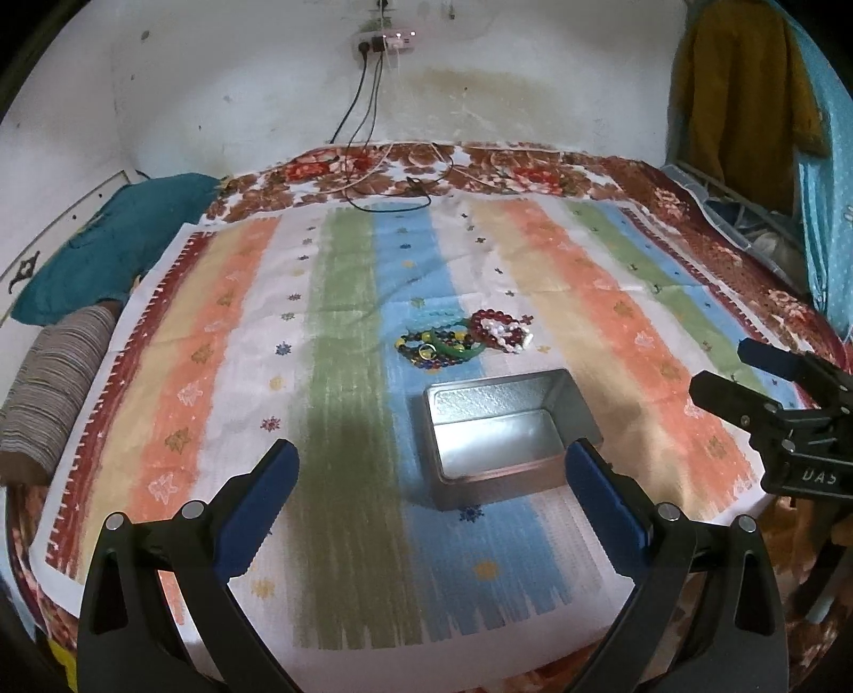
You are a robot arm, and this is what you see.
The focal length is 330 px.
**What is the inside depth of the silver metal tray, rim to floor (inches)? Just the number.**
2.3

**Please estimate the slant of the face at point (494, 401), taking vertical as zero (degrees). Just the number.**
5

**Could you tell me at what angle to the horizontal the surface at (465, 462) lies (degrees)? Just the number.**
2

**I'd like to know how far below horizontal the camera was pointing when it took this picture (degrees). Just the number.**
46

